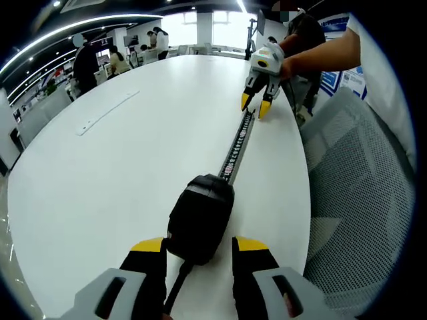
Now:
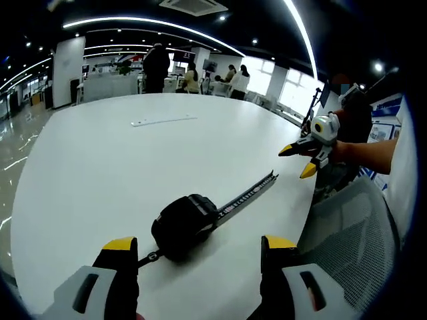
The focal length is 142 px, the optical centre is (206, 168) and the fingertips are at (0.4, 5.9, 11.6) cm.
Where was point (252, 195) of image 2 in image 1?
[242, 142]
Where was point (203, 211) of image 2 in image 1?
[219, 197]
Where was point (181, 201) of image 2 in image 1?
[185, 198]
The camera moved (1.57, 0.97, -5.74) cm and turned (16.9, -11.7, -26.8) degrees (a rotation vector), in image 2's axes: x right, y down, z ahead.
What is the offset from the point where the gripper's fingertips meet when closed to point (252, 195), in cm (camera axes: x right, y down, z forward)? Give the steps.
Match in image 1: (242, 142)
Lens distortion: small
Without the rotation = (242, 142) rotated by (-16.9, 11.7, 26.8) degrees = (273, 210)
Shift in x = 273 − 252 = 21 px
Pixels from centre = 273 − 206 = 67 px
Depth = (focal length × move right − pixels from centre × move ahead) ÷ shift = (142 × 1.57 − 67 × (-5.74)) ÷ 21 = (222.94 − (-384.58)) ÷ 21 = 607.52 ÷ 21 = 28.9 cm
Right of the camera ≈ 9.9 cm
Down from the camera ≈ 5.8 cm
Offset = (right, down, depth) − fingertips = (9.9, 5.8, 28.9) − (0.4, 5.9, 11.6) = (9.5, -0.1, 17.3) cm
Would closing now pinch that exact spot? no
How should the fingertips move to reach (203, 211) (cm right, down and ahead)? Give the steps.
Match in image 1: (219, 197)
Lens distortion: small
Without the rotation = (219, 197) rotated by (-16.9, 11.7, 26.8) degrees = (224, 256)
Shift in y = 256 − 211 = 45 px
Pixels from centre = 256 − 168 = 88 px
Depth = (focal length × move down − pixels from centre × move ahead) ÷ shift = (142 × 0.97 − 88 × (-5.74)) ÷ 45 = (137.74 − (-505.12)) ÷ 45 = 642.86 ÷ 45 = 14.3 cm
Right of the camera ≈ -0.3 cm
Down from the camera ≈ 4.5 cm
Offset = (right, down, depth) − fingertips = (-0.3, 4.5, 14.3) − (0.4, 5.9, 11.6) = (-0.7, -1.4, 2.7) cm
Would closing now pinch that exact spot? no
